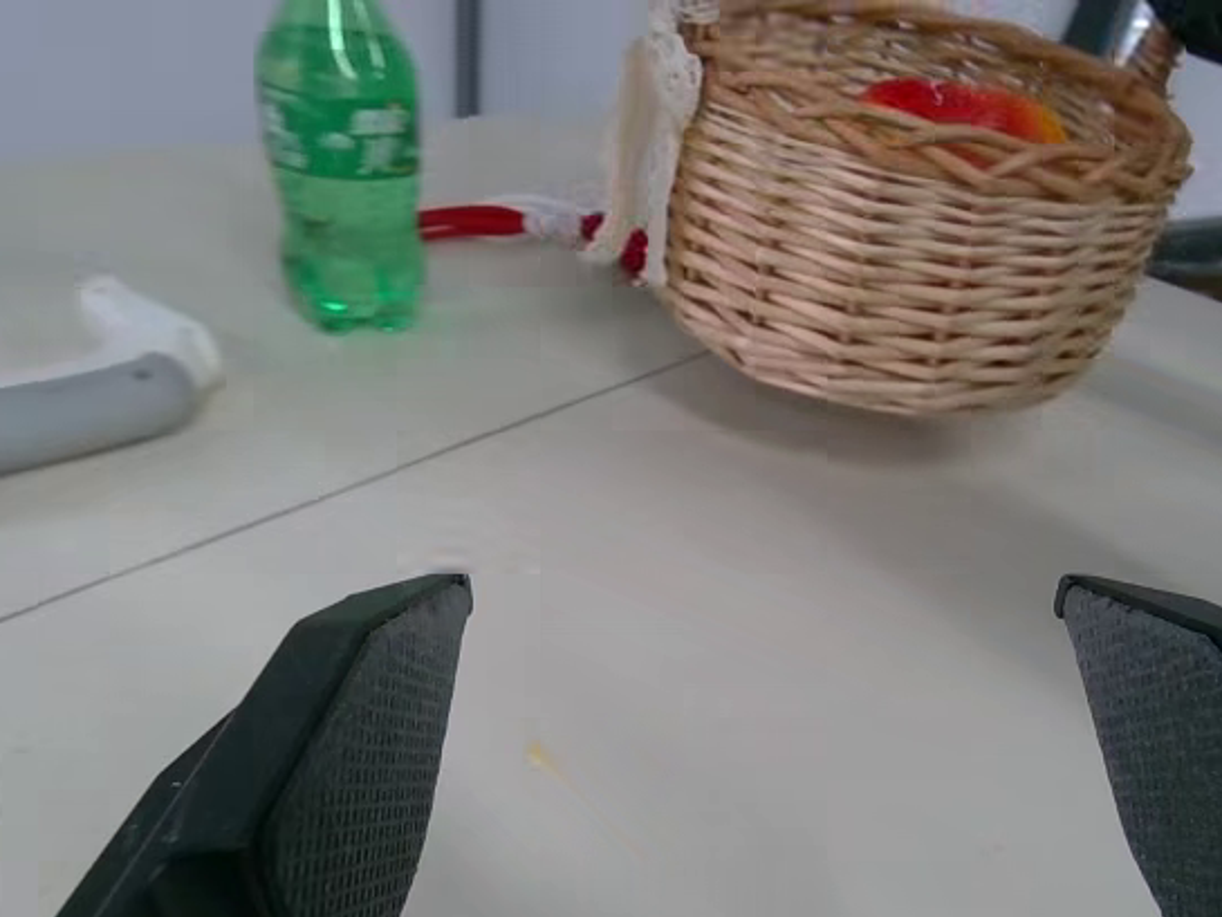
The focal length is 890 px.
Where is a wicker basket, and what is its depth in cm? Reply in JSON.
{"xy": [871, 267], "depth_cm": 28.9}
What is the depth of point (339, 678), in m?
0.070
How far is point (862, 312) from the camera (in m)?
0.300
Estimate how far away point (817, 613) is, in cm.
27.2
